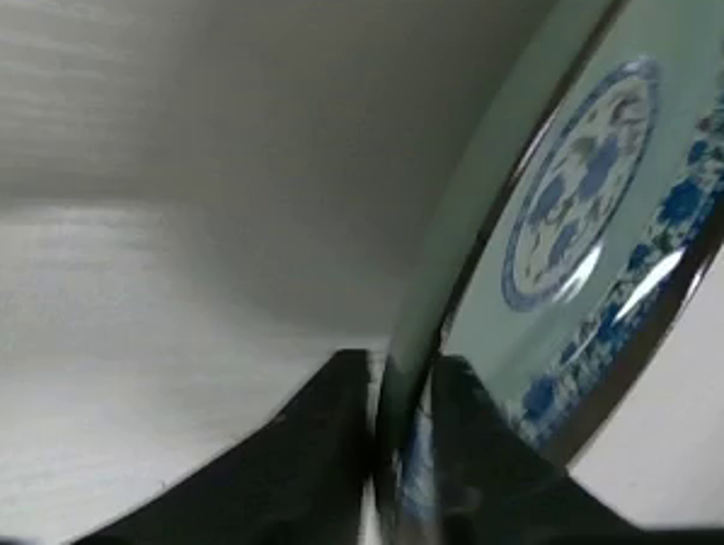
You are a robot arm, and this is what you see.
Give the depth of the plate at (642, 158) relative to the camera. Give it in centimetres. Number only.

19.9

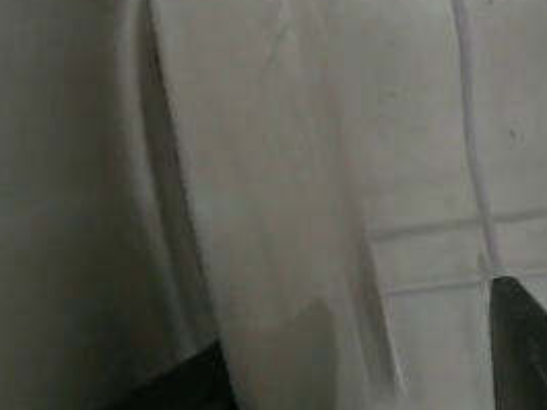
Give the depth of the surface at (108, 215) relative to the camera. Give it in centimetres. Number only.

12.4

